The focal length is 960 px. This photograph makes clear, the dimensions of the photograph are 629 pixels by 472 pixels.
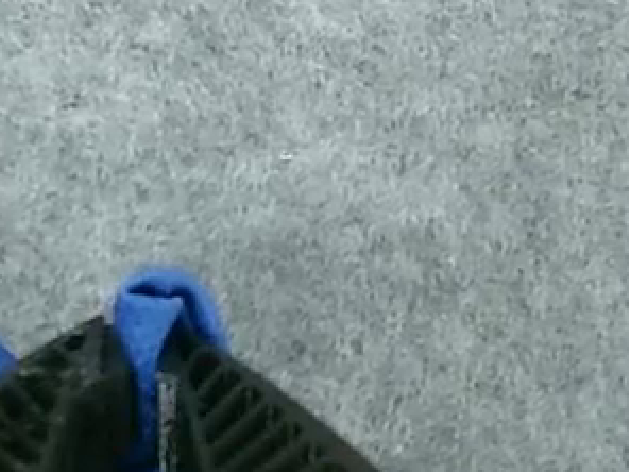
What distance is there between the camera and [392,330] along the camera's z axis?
180mm

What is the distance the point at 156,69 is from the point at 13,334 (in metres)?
0.054

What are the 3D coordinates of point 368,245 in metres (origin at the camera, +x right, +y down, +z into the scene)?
(0.010, 0.002, 0.181)

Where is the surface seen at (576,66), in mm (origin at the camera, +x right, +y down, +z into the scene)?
(53, -34, 204)

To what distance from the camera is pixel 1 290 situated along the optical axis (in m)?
0.156

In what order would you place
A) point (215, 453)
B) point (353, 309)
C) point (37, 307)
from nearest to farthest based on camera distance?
point (215, 453)
point (37, 307)
point (353, 309)

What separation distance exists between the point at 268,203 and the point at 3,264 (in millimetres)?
49

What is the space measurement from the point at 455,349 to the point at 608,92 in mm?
64

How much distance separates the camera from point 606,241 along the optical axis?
19.9cm

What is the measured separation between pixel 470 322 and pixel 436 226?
0.019 metres

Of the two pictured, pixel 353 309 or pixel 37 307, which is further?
pixel 353 309

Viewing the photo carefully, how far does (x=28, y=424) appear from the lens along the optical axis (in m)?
0.109

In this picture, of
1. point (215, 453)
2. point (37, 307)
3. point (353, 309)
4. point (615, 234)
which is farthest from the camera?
point (615, 234)

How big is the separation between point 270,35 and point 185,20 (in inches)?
0.65

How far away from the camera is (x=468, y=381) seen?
7.24 inches

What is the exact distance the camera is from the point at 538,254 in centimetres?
19.4

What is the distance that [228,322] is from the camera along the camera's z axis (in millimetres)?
169

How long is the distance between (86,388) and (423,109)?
0.099 m

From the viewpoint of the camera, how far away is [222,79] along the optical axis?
17.6 centimetres

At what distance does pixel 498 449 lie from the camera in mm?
184

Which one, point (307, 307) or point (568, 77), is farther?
point (568, 77)

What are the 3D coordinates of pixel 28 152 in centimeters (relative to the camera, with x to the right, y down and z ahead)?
(-4.9, -1.4, 16.1)

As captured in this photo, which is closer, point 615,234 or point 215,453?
point 215,453
